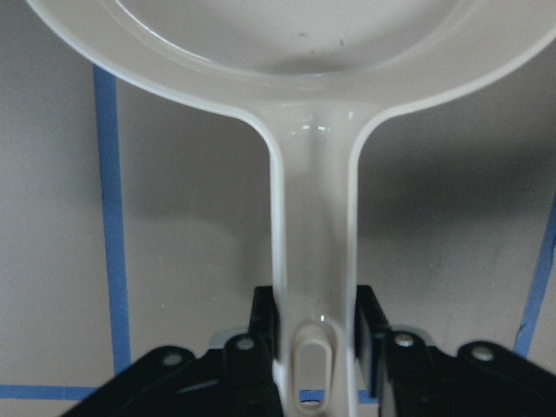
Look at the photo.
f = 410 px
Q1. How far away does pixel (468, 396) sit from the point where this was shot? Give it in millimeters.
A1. About 99 millimeters

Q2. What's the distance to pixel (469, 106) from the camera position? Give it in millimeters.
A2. About 202 millimeters

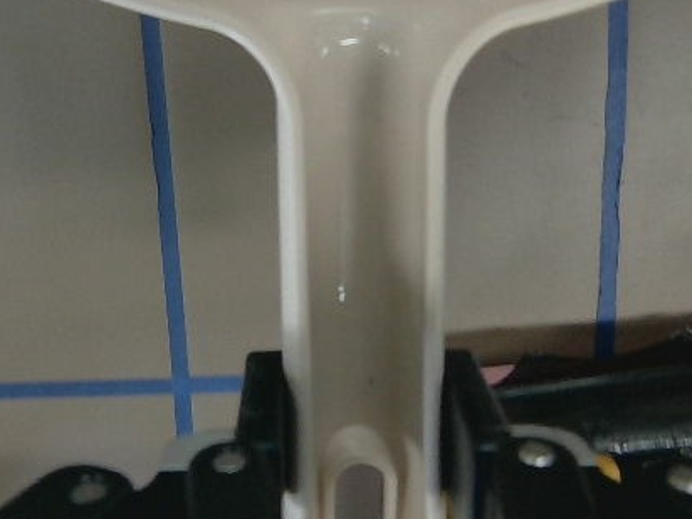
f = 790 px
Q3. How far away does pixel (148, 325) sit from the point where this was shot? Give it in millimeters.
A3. About 446 millimeters

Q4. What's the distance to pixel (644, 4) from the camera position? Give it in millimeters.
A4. About 402 millimeters

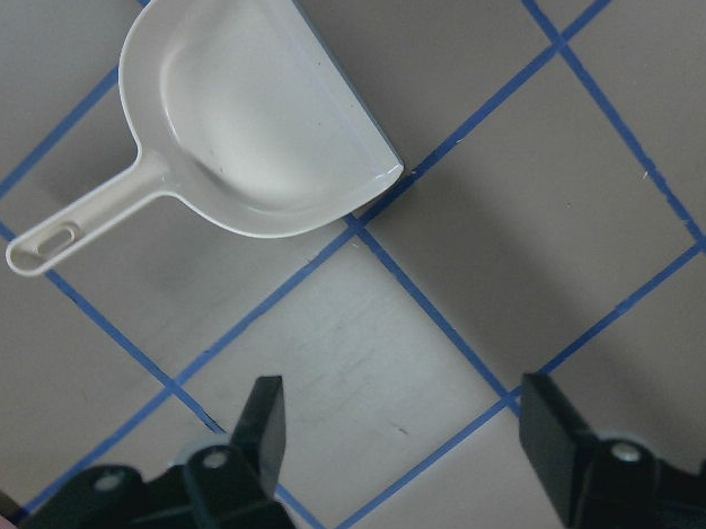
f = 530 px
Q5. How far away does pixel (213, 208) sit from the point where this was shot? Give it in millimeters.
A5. About 468 millimeters

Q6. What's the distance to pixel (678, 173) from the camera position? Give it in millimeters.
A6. About 484 millimeters

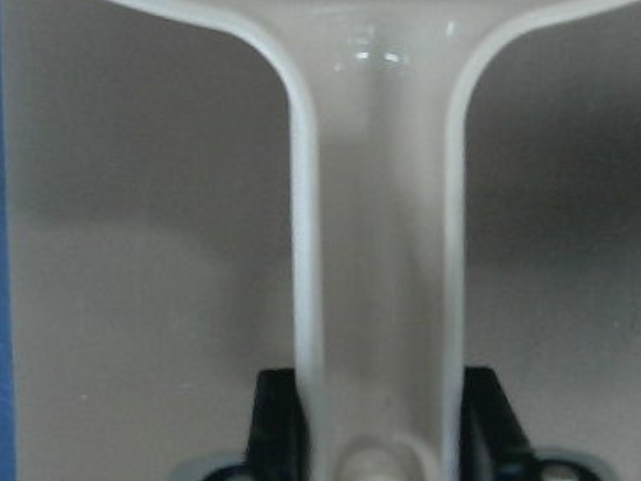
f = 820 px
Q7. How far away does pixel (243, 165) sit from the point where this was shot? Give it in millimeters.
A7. About 211 millimeters

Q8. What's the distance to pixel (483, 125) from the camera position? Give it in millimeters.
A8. About 210 millimeters

